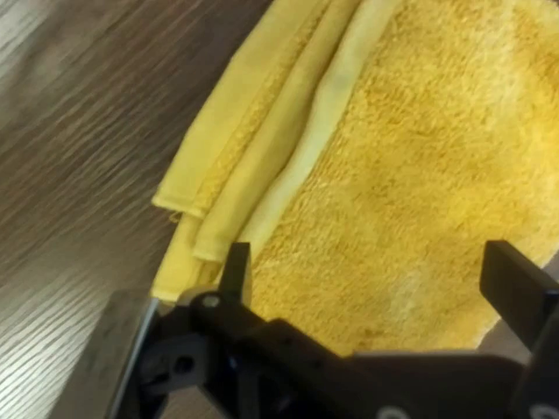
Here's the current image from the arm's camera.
Tell me the distance from the viewpoint to the folded yellow cloth near [421, 145]. Tell me briefly. -> 6.7 inches, roughly.
Has the spot at [251, 74] got more than 9.5 inches of space between it and the camera? (Y/N) -> N.
How far does the camera sit from the spot at [70, 332]? Tell me briefly. -> Approximately 7.8 inches.
What depth does the camera see the spot at [152, 139] at? Tell me briefly. -> Approximately 6.6 inches.
